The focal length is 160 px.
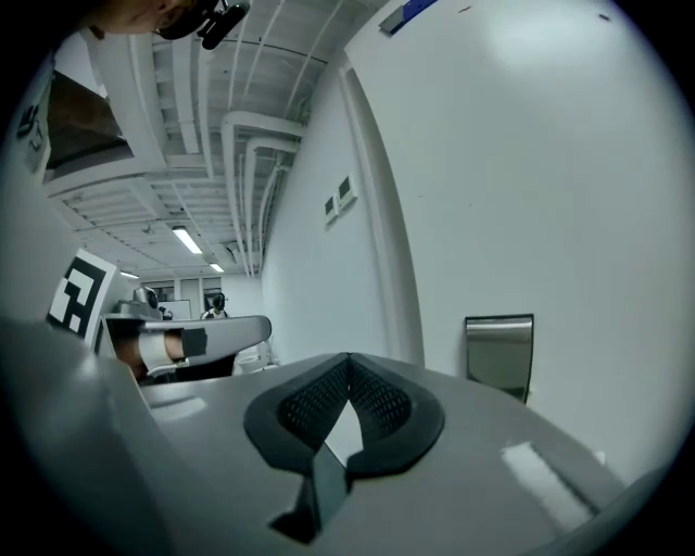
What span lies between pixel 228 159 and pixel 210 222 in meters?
1.772

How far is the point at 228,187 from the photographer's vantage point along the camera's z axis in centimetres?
111.5

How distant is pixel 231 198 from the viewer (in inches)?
49.86

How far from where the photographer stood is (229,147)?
76.5 centimetres

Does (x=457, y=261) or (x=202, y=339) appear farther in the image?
(x=457, y=261)

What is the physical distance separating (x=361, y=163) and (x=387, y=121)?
167mm

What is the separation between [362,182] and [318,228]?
1.017 ft

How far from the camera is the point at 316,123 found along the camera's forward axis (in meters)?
0.665

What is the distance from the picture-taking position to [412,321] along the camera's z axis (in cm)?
27.9

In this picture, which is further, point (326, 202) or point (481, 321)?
point (326, 202)

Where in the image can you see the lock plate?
[498, 351]

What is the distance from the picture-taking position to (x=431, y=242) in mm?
189

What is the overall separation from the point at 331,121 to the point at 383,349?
2.698 ft

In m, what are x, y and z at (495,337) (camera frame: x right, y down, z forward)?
(0.146, 0.065, 0.126)

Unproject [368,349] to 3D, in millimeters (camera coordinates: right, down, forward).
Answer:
(49, 205, 411)

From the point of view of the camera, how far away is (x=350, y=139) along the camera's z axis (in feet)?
1.379

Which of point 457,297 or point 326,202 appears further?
point 326,202

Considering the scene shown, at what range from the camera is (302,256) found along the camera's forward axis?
0.869m
